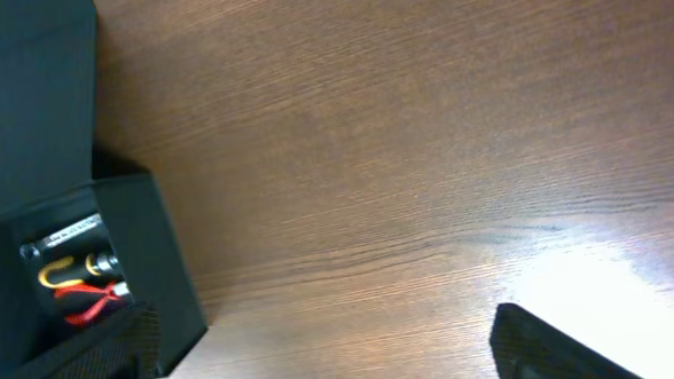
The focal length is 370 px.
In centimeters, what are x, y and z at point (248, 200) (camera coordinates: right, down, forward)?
(-8.9, 1.1, 37.1)

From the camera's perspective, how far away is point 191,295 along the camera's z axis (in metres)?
0.39

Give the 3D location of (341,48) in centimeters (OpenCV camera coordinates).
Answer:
(0.4, -12.8, 33.5)

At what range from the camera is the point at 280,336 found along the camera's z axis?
1.284 ft

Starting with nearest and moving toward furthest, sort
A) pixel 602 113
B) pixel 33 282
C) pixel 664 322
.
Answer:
1. pixel 602 113
2. pixel 664 322
3. pixel 33 282

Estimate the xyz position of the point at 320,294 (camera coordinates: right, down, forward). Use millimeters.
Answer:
(-17, 107, 378)

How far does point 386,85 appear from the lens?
1.100 feet

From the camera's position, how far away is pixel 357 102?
34.1 cm

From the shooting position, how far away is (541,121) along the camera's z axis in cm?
32.5

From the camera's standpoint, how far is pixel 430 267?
359 mm

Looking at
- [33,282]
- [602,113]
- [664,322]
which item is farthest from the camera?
[33,282]

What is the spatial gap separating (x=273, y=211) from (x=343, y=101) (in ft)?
0.42

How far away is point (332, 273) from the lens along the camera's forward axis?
37.2 cm

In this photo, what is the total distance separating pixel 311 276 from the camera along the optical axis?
375 millimetres

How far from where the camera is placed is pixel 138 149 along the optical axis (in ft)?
1.24

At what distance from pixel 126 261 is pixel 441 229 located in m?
0.28

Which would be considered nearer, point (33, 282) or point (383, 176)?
point (383, 176)

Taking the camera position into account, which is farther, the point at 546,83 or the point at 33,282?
the point at 33,282

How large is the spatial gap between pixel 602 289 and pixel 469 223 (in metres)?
0.13

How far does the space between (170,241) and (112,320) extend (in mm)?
327

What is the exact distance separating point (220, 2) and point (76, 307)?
0.37m

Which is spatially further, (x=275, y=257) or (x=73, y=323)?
(x=73, y=323)

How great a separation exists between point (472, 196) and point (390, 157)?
3.26 inches
